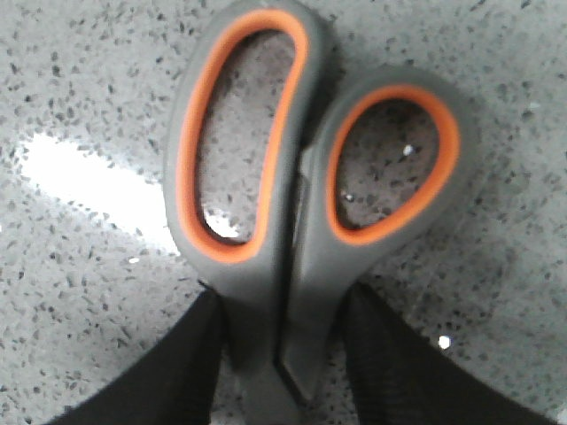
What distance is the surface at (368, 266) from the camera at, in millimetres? About 114 mm
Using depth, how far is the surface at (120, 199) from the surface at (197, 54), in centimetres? About 4.4 cm
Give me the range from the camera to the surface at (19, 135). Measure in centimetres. About 11.8 cm
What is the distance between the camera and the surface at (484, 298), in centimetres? About 12.6 cm
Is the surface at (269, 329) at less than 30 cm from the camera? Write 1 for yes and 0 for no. 1
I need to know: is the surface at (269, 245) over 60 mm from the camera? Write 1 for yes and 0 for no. 1
